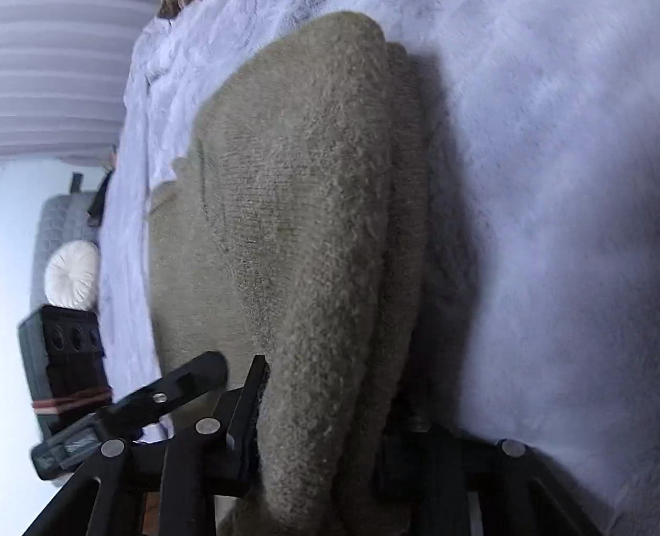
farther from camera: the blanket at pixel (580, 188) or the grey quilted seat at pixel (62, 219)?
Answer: the grey quilted seat
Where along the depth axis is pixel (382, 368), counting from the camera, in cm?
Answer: about 6.7 centimeters
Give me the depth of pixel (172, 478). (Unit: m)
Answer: about 0.052 meters
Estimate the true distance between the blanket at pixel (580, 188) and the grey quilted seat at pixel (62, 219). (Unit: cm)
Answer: about 191.0 centimeters
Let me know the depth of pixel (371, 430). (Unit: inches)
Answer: about 2.6 inches
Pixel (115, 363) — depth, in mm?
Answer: about 777 millimeters
